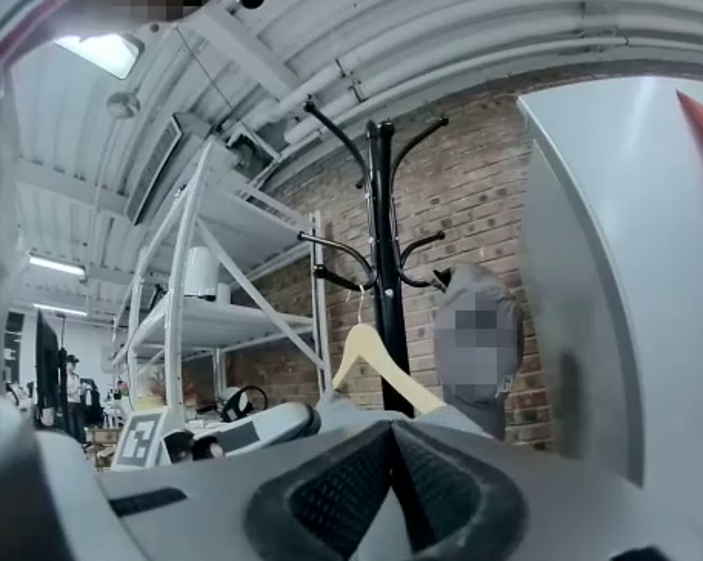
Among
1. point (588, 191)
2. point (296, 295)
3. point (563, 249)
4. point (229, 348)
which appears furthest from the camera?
point (229, 348)

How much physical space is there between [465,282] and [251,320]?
0.821m

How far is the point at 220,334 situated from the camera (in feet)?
3.637

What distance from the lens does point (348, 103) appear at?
112.8 centimetres

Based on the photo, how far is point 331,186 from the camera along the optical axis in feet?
4.573

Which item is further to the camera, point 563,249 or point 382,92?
point 382,92

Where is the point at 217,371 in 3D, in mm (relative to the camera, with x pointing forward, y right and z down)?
(1517, -979, 622)

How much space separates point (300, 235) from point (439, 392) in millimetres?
715

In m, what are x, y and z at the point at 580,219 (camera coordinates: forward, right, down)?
(0.185, 0.250, -0.078)

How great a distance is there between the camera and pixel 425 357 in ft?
2.711

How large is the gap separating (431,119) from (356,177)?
0.525 metres

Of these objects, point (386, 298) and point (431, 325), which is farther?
point (431, 325)

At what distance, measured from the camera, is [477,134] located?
3.032ft

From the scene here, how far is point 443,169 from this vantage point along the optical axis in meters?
0.979

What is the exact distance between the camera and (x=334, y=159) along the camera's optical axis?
57.48 inches

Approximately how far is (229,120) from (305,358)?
1733 millimetres

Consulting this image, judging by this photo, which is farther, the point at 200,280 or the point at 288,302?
the point at 288,302

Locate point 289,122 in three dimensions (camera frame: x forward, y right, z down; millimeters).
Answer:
(1389, -419, -1025)

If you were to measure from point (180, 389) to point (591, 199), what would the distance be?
33.42 inches

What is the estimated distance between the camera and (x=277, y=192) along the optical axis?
5.697 ft

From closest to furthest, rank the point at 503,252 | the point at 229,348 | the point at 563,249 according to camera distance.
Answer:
1. the point at 563,249
2. the point at 503,252
3. the point at 229,348

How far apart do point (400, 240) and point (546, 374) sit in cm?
76.6

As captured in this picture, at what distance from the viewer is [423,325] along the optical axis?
0.861 metres
